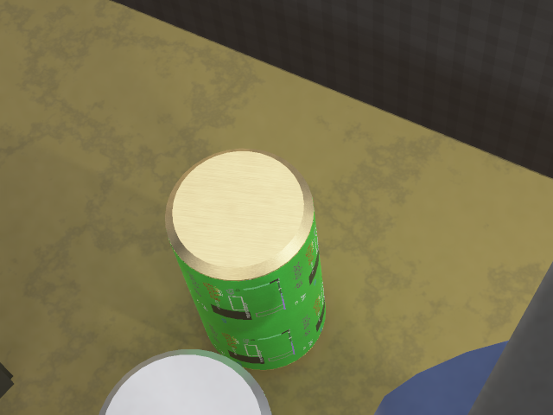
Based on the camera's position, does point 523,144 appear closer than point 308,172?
No

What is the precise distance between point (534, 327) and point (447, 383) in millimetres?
106

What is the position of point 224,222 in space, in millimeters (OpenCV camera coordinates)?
(-23, 7, 433)

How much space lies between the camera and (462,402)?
304 millimetres

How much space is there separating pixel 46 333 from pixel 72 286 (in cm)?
3.0

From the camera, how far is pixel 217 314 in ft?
1.528

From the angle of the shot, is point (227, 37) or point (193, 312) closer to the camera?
point (193, 312)

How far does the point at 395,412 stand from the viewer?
32.1 centimetres

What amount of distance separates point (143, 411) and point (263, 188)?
0.355ft

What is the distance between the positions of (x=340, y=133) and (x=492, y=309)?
5.50 inches

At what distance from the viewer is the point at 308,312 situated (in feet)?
1.598

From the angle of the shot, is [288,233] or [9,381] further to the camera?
[9,381]

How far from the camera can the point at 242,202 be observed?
0.437m

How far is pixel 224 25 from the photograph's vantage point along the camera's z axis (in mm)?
849

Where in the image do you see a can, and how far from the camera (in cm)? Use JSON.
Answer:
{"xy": [250, 256], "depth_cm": 42.4}

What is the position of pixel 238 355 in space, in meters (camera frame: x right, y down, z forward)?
(-0.019, 0.076, 0.509)

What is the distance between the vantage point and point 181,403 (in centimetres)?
40.8

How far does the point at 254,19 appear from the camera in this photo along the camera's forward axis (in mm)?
816
